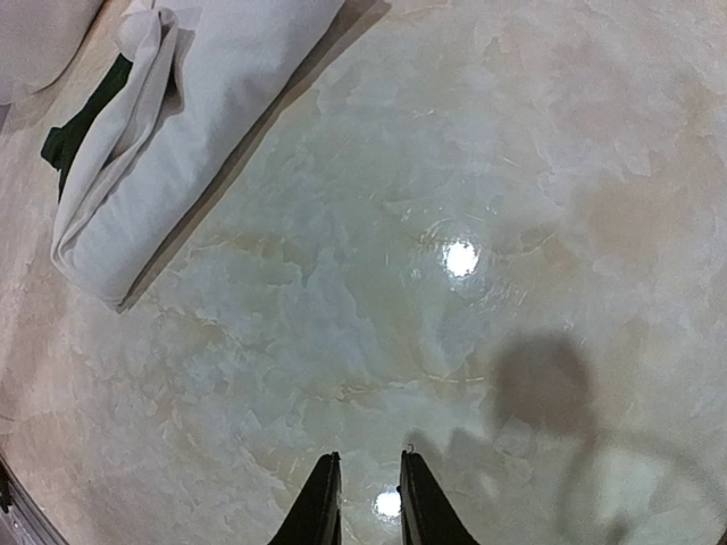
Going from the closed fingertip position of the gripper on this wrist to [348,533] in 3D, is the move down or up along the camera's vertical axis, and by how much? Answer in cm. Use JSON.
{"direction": "down", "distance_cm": 7.4}

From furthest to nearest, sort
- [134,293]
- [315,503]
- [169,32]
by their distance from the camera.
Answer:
[134,293] → [169,32] → [315,503]

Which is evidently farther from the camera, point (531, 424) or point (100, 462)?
point (100, 462)

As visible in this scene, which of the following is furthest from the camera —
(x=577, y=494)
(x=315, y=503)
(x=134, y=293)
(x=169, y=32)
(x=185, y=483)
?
(x=134, y=293)

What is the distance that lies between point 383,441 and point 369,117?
0.496 ft

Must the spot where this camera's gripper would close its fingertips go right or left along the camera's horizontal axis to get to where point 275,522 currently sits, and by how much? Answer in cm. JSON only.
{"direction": "left", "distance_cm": 4.8}

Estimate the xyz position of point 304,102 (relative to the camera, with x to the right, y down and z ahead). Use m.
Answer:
(-0.033, -0.091, 0.194)

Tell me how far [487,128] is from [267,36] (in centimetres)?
11.7

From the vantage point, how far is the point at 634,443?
0.12m

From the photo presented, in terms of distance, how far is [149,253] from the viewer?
0.21 meters

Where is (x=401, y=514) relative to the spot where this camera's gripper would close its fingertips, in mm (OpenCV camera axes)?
(15, 57, 58)

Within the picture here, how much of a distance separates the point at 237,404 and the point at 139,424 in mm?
90

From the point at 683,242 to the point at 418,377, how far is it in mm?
130

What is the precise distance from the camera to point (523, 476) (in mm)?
137

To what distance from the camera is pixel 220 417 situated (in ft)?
0.62

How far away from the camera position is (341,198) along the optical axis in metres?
0.18

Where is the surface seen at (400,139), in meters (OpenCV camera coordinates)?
(0.016, -0.061, 0.173)

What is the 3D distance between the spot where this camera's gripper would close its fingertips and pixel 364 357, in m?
0.07

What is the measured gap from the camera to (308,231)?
0.18 m

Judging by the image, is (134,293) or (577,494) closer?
(577,494)

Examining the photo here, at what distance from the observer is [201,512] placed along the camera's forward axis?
0.19 m

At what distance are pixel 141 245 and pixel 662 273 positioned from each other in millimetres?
264

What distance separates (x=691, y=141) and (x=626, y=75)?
0.04m

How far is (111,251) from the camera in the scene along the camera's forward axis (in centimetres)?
19.4

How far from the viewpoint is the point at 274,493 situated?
0.17m

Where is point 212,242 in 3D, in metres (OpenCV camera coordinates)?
(-0.084, -0.016, 0.202)

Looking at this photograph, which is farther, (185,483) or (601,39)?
(185,483)
